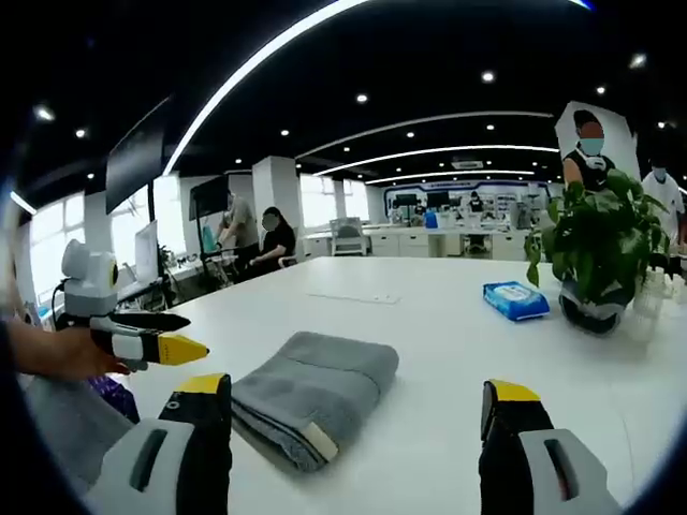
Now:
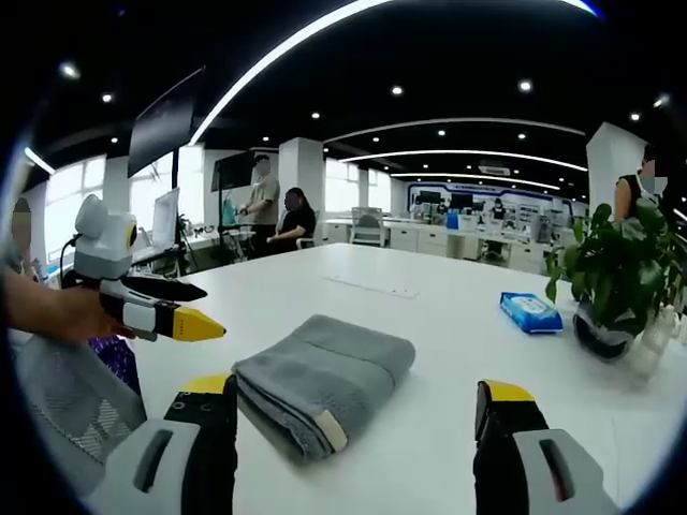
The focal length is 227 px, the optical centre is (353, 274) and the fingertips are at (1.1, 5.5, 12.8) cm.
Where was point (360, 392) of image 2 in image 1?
[346, 402]
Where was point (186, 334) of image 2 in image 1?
[171, 358]
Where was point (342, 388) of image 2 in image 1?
[329, 400]
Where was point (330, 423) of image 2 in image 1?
[317, 434]
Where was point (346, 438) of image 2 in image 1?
[336, 447]
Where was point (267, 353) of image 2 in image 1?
[255, 374]
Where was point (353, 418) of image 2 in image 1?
[341, 428]
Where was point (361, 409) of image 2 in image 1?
[347, 418]
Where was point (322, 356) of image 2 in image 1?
[307, 371]
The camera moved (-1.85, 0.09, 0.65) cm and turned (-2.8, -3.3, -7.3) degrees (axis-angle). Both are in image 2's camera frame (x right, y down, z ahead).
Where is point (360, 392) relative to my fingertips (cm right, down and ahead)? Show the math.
Same point in image 1: (346, 402)
Lens distortion: too large to triangulate
Depth ≈ 19.6 cm
Right of the camera ≈ 0.7 cm
Down from the camera ≈ 11.3 cm
Offset = (right, down, depth) - fingertips = (0.7, 11.3, 19.6) - (1.1, 5.5, 12.8) = (-0.4, 5.8, 6.8) cm
Between the fingers? no
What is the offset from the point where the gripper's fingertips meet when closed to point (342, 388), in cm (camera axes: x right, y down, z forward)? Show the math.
Same point in image 1: (329, 400)
Lens distortion: too large to triangulate
Depth ≈ 19.6 cm
Right of the camera ≈ -1.0 cm
Down from the camera ≈ 10.9 cm
Offset = (right, down, depth) - fingertips = (-1.0, 10.9, 19.6) - (1.1, 5.5, 12.8) = (-2.1, 5.4, 6.8) cm
Between the fingers? no
